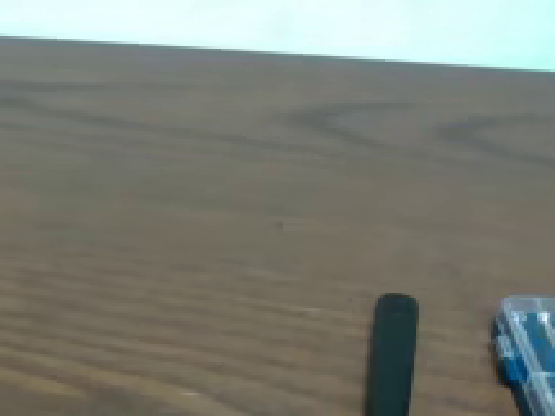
Looking at this photo, is the surface at (492, 409) or the surface at (371, 299) farther from where the picture was taken?

The surface at (371, 299) is further away.

Looking at this photo, is the surface at (260, 342) or the surface at (62, 37) farther from where the picture was taken?

The surface at (62, 37) is further away.

Looking at this photo, is the surface at (57, 6) or the surface at (486, 288) farther from where the picture was taken?

The surface at (57, 6) is further away.

How far does the surface at (260, 342) sit from the surface at (492, 409)? (in metres) Roughly is fine.

About 0.09m apart.

Depth of the surface at (170, 299) from the viewer? (in metres) Roughly is fine.

About 0.36m.

